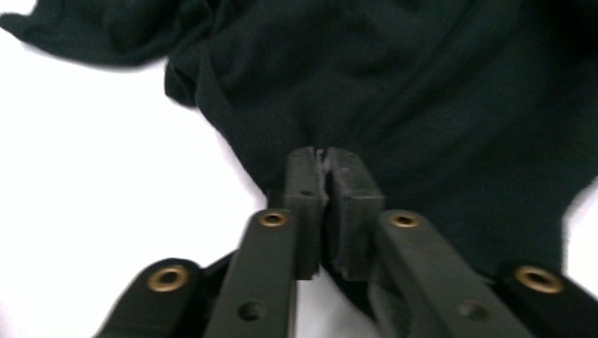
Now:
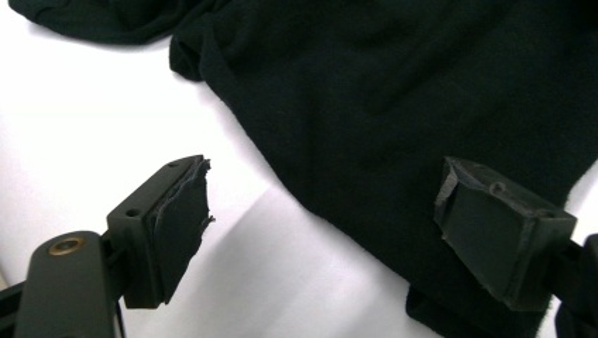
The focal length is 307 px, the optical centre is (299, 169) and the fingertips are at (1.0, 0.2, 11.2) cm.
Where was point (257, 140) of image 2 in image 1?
[254, 174]
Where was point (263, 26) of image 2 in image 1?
[261, 51]
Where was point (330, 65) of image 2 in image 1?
[330, 93]
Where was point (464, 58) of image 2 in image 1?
[465, 89]
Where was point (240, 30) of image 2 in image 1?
[237, 58]
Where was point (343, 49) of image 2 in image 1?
[343, 77]
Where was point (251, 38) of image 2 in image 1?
[249, 67]
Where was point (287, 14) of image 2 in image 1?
[286, 40]
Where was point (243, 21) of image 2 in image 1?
[240, 49]
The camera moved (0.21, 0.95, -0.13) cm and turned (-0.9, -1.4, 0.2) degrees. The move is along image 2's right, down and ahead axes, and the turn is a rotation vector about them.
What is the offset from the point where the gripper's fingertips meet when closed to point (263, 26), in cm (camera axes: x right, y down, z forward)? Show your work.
Same point in image 1: (261, 51)
Lens distortion: small
With the camera's turn undone = (261, 51) rotated by (0.9, 1.4, -0.2) degrees = (268, 46)
Parallax in y = 46 - 26 = 20 px
Pixels from centre = 46 - 169 = -123 px
Depth = (focal length * move down - pixels from centre * move ahead) / parallax = (307 * 0.95 - (-123) * (-0.13)) / 20 = (291.65 - 15.99) / 20 = 275.66 / 20 = 13.8 cm
Right of the camera = (x - centre x) * depth / focal length = (263 - 299) * 13.8 / 307 = -1.6 cm
Down from the camera = (y - centre y) * depth / focal length = (26 - 169) * 13.8 / 307 = -6.4 cm
From the fingertips = (right, down, depth) - fingertips = (-1.6, -6.4, 13.8) - (1.0, 0.2, 11.2) = (-2.6, -6.6, 2.6) cm
Between the fingers? no
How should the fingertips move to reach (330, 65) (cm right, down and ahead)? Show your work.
Same point in image 1: (330, 93)
Lens distortion: small
With the camera's turn undone = (330, 93) rotated by (0.9, 1.4, -0.2) degrees = (337, 88)
Parallax in y = 88 - 65 = 23 px
Pixels from centre = 88 - 169 = -81 px
Depth = (focal length * move down - pixels from centre * move ahead) / parallax = (307 * 0.95 - (-81) * (-0.13)) / 23 = (291.65 - 10.53) / 23 = 281.12 / 23 = 12.2 cm
Right of the camera = (x - centre x) * depth / focal length = (330 - 299) * 12.2 / 307 = 1.2 cm
Down from the camera = (y - centre y) * depth / focal length = (65 - 169) * 12.2 / 307 = -4.1 cm
From the fingertips = (right, down, depth) - fingertips = (1.2, -4.1, 12.2) - (1.0, 0.2, 11.2) = (0.2, -4.3, 1.0) cm
Between the fingers? no
